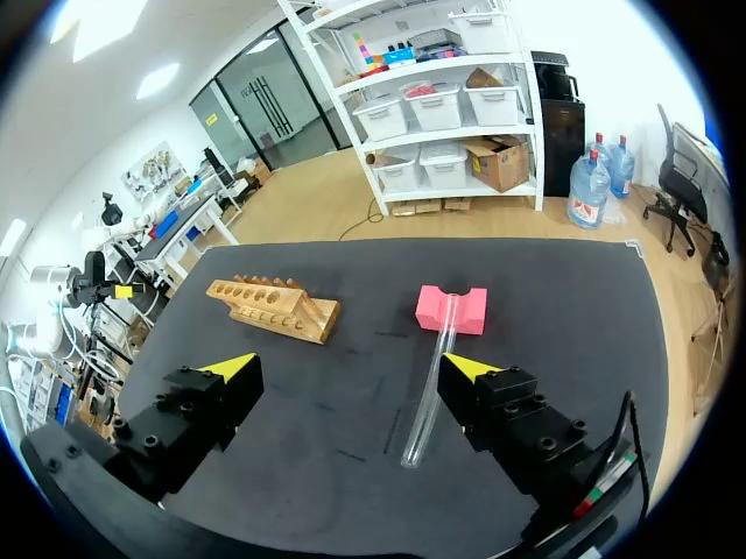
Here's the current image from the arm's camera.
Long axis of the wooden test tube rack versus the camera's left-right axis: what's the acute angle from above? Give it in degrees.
18

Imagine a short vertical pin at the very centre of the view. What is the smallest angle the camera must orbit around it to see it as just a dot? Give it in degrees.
44

